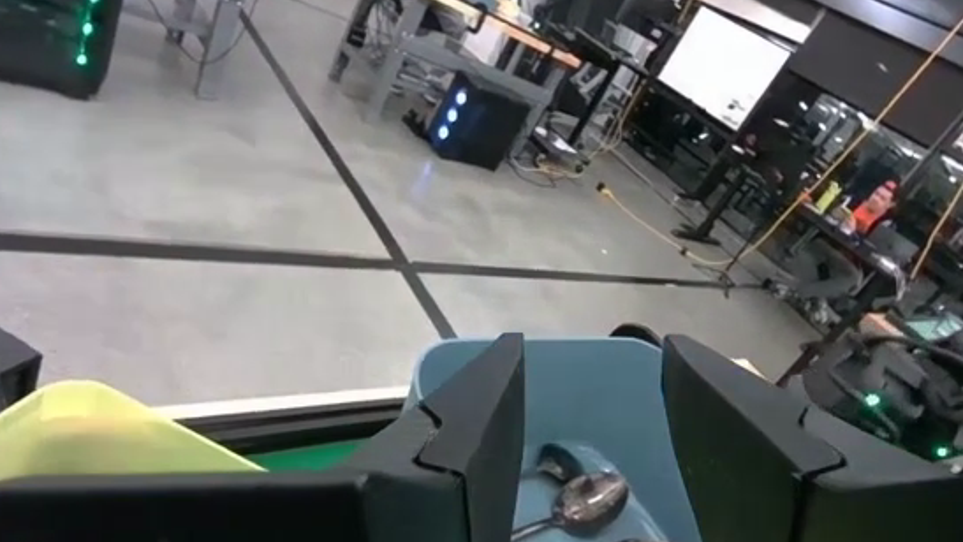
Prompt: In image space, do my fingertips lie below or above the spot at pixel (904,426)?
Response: The fingertips appear above the spot at pixel (904,426) in the photo.

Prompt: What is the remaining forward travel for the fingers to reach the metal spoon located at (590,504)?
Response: 9.7 in or so.

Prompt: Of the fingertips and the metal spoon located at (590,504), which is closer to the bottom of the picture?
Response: The metal spoon located at (590,504) is closer to the bottom edge than the fingertips.

